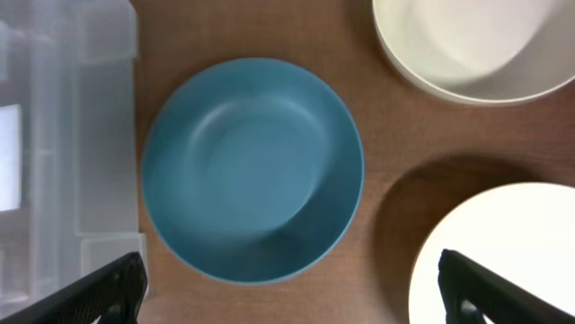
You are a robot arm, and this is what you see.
What do the fingertips have to move, sideways, up/down and forward/back, to reach the white bowl at (483, 50)?
Options: 0.206 m left, 0.051 m down, 0.252 m forward | 0.206 m left, 0.051 m up, 0.252 m forward | 0.206 m right, 0.051 m up, 0.252 m forward | 0.206 m right, 0.051 m down, 0.252 m forward
Answer:
0.206 m right, 0.051 m up, 0.252 m forward
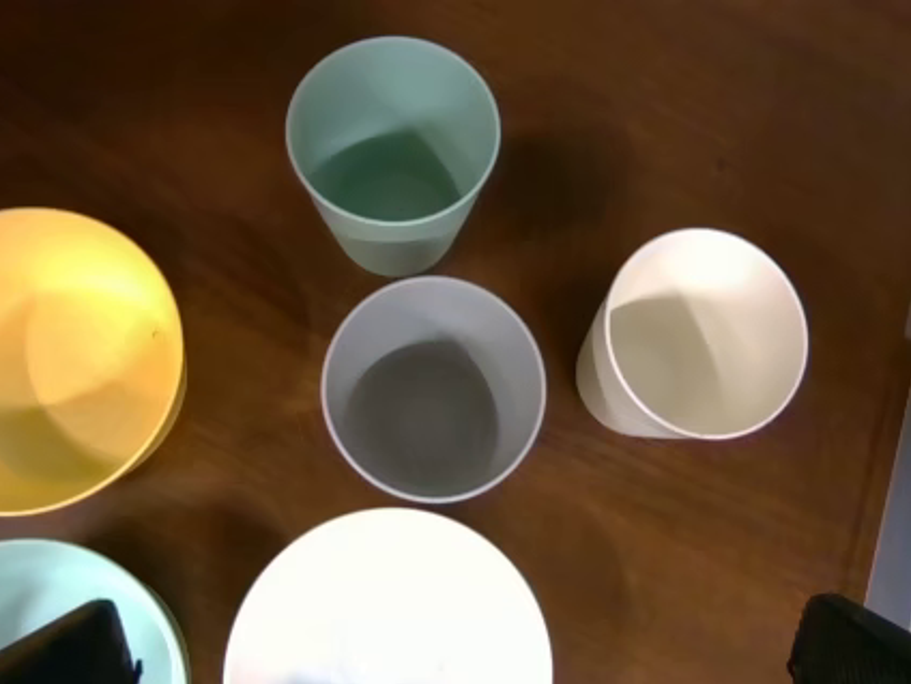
What do the fingertips have to move, sideways, up/down and forward/back, to reach the mint cup at (394, 125)?
Options: 0.033 m left, 0.042 m up, 0.252 m forward | 0.033 m right, 0.042 m up, 0.252 m forward | 0.033 m left, 0.042 m down, 0.252 m forward | 0.033 m right, 0.042 m down, 0.252 m forward
Answer:
0.033 m left, 0.042 m up, 0.252 m forward
